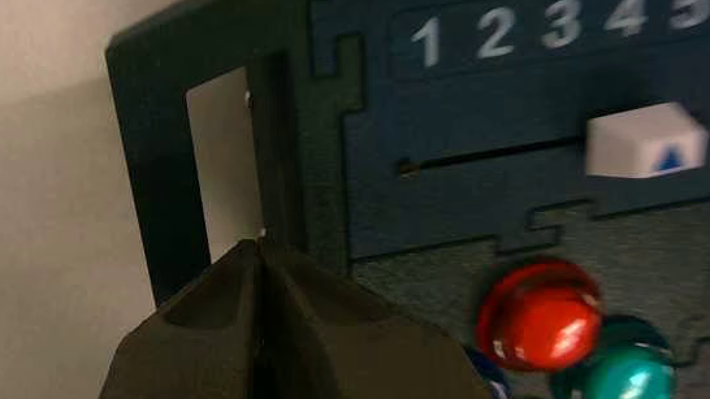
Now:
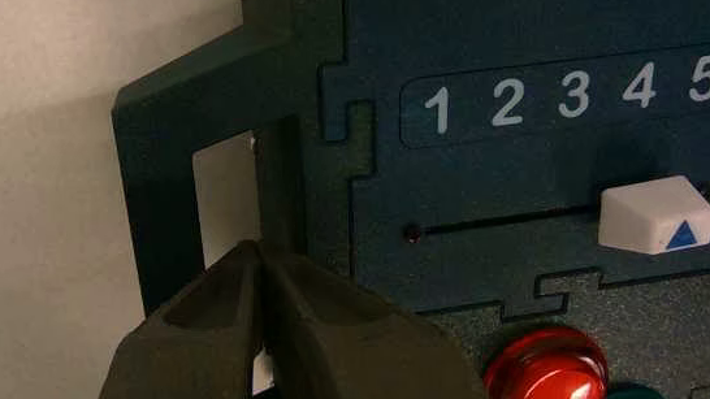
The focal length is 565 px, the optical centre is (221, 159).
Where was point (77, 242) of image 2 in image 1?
[81, 209]
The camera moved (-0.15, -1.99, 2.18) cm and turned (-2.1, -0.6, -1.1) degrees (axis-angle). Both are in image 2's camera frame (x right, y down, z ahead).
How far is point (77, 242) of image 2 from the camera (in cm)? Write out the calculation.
Match in image 1: (81, 209)
Lens distortion: small
With the camera's turn undone = (81, 209) rotated by (2.1, 0.6, 1.1) degrees = (87, 185)
Shift in y = 185 - 242 = -57 px
Pixels from centre = 185 - 159 = 26 px
Depth = (focal length * move down - pixels from centre * move ahead) / shift = (565 * (-1.99) - 26 * 2.18) / (-57) = (-1124.35 - 56.68) / (-57) = -1181.03 / (-57) = 20.7 cm
